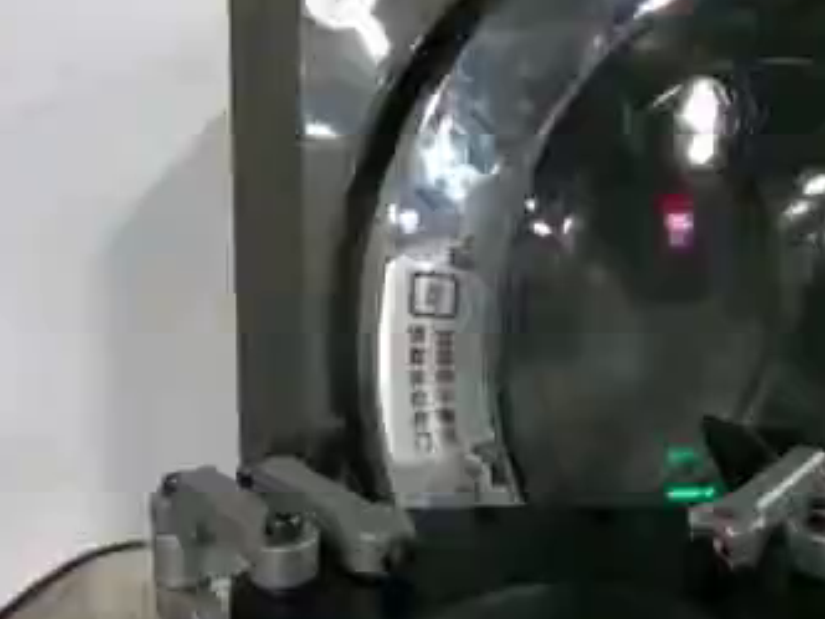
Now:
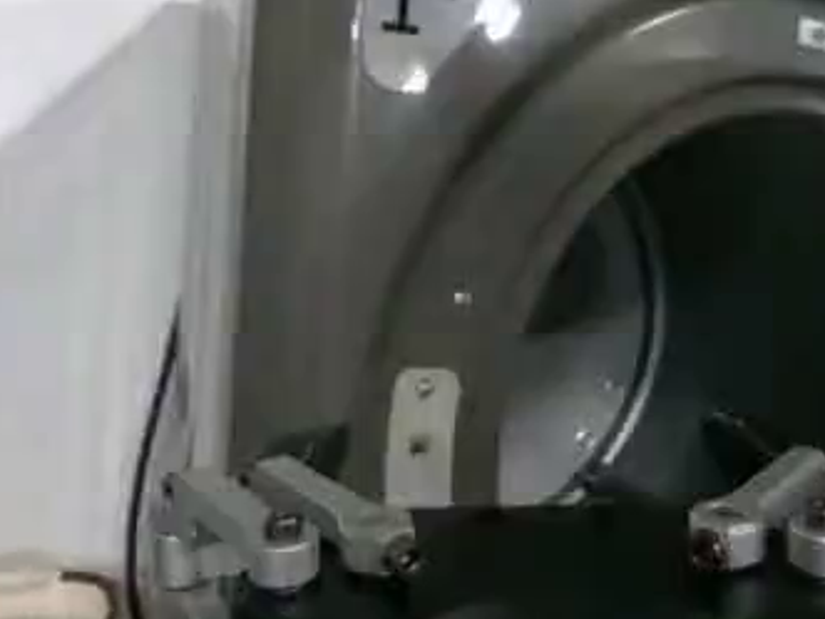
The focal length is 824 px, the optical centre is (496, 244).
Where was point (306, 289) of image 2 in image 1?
[282, 208]
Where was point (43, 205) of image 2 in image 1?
[199, 225]
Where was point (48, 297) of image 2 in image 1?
[209, 304]
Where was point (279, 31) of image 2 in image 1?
out of view
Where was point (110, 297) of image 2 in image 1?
hidden
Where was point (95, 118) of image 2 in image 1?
hidden
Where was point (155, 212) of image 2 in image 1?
hidden
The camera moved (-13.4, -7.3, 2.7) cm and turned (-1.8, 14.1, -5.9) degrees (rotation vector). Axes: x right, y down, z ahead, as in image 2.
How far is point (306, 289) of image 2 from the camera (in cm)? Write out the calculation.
Same point in image 1: (282, 208)
Lens distortion: small
Without the rotation = (282, 208) rotated by (1.8, -14.1, 5.9) degrees = (52, 142)
Disparity in x = 52 - 306 = -254 px
Pixels from centre = 52 - 496 = -444 px
Depth = (focal length * move right - pixels from centre * move ahead) / disparity = (824 * (-13.4) - (-444) * 2.7) / (-254) = (-11041.6 - (-1198.8)) / (-254) = -9842.8 / (-254) = 38.8 cm
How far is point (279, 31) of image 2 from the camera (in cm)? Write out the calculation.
Same point in image 1: out of view, so can't triangulate
Depth ~ 38.8 cm
